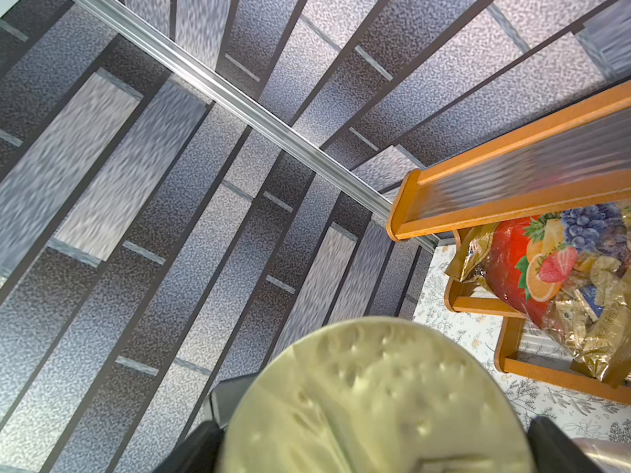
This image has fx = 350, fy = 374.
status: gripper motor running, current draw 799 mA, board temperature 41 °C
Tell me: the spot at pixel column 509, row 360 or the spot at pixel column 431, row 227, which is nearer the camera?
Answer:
the spot at pixel column 431, row 227
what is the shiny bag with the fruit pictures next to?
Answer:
an orange-framed rack
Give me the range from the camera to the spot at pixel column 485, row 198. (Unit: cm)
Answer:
approximately 35.5 cm
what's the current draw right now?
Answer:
the current draw is 799 mA.
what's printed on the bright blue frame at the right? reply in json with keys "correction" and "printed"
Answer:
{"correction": "the frame is orange, not bright blue", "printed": null}
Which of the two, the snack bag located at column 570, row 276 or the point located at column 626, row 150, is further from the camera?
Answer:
the snack bag
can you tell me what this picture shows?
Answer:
a close-up of a blurry, pale yellow-green rounded object at the bottom, with a grey brick-patterned surface behind it and an orange-framed rack and a shiny packet on the right.
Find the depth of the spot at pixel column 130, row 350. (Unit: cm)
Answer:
approximately 68.9 cm
